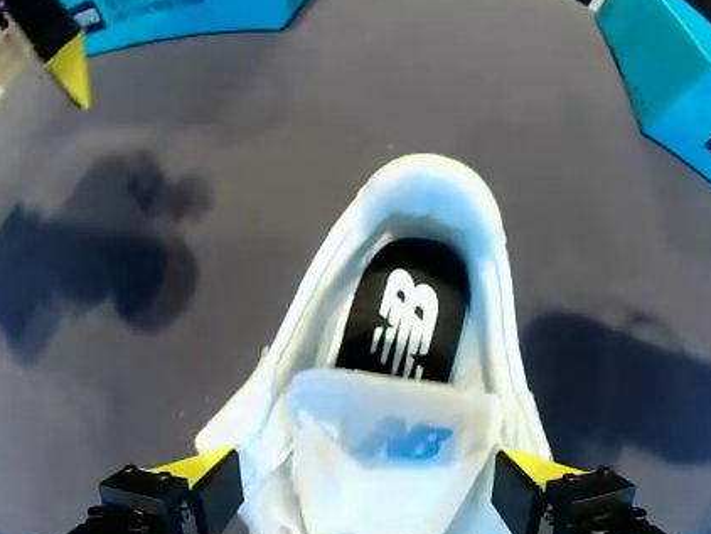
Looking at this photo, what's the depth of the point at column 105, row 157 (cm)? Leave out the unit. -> 26.2
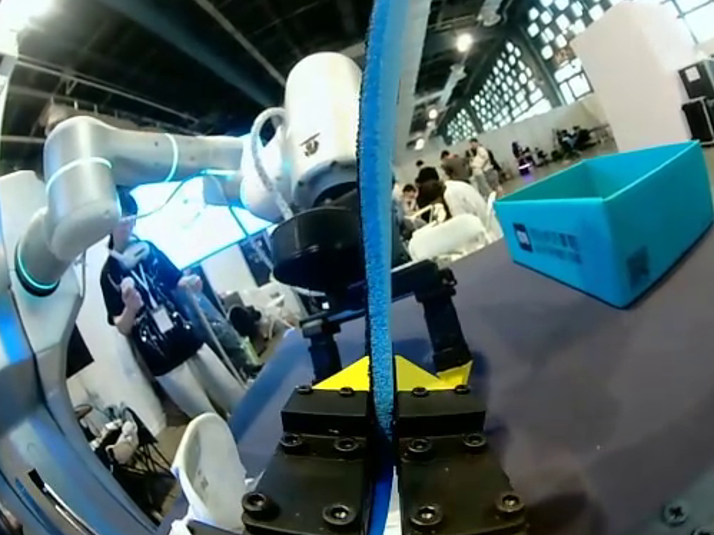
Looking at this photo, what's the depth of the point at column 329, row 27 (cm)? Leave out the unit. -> 432.9
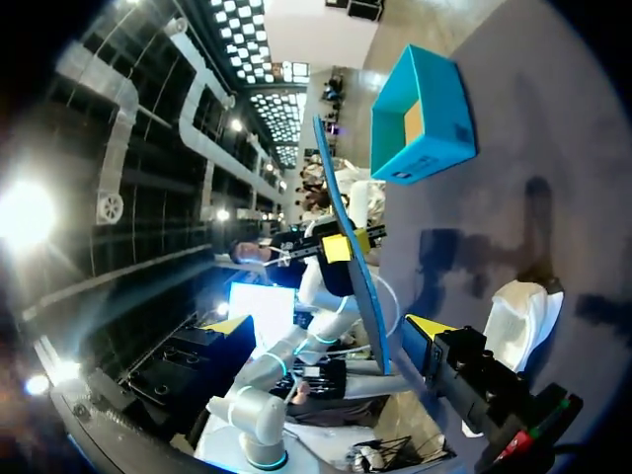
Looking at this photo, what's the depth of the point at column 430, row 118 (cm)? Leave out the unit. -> 31.5
